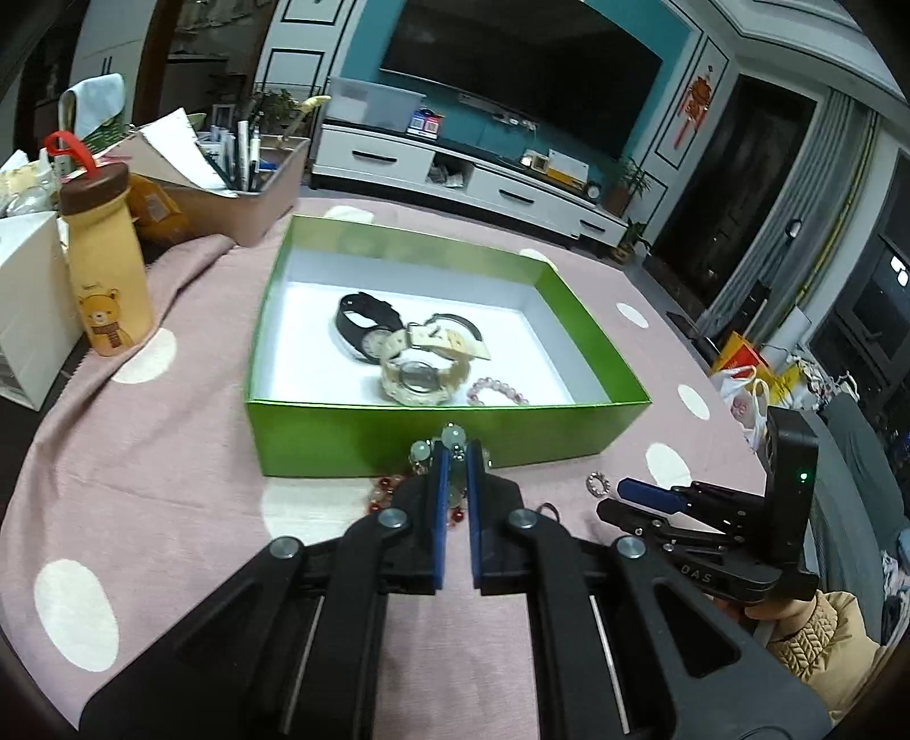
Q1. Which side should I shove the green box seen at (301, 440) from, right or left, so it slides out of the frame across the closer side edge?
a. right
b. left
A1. a. right

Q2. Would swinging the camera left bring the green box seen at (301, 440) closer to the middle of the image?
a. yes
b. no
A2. a. yes

